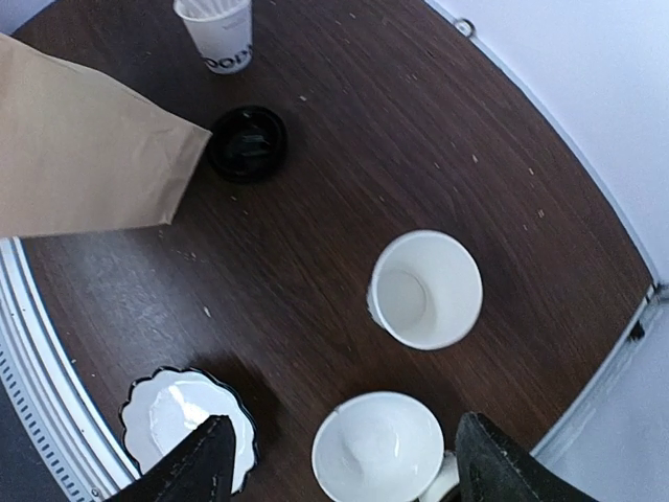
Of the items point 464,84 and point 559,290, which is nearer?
point 559,290

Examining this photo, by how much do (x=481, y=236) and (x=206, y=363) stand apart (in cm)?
33.2

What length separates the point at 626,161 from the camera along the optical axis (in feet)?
1.27

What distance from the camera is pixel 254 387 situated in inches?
13.09

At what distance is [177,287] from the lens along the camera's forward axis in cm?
34.7

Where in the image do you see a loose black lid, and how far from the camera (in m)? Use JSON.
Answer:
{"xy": [247, 141], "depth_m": 0.371}

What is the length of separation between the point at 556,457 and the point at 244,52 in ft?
2.18

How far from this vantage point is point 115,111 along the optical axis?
201mm

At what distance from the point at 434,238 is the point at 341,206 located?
0.14 metres

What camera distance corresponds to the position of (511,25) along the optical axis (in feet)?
1.36

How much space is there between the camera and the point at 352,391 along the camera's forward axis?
340mm

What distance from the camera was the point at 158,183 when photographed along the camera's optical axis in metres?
0.30

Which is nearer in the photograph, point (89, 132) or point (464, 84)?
point (89, 132)

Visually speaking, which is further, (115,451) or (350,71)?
(350,71)

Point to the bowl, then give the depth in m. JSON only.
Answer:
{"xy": [376, 448], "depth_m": 0.314}

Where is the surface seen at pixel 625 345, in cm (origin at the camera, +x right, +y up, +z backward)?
(43.0, -14.6, -39.9)

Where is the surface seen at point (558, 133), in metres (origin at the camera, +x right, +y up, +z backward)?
(0.327, 0.172, -0.442)

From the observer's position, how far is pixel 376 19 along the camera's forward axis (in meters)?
0.45

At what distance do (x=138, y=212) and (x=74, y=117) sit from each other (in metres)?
0.13
